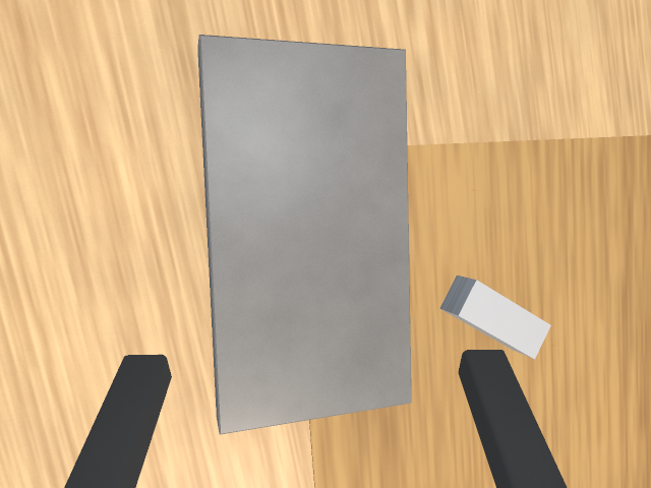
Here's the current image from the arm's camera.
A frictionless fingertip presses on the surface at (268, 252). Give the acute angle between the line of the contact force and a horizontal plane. About 90 degrees.
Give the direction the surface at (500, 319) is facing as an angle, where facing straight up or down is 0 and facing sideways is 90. About 0 degrees.
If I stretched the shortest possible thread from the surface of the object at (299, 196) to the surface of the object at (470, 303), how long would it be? About 3.2cm.
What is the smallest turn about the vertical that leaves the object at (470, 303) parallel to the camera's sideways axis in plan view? About 30 degrees.
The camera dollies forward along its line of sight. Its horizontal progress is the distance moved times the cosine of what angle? About 73 degrees.
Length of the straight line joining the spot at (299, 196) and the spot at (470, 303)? About 12.1cm.
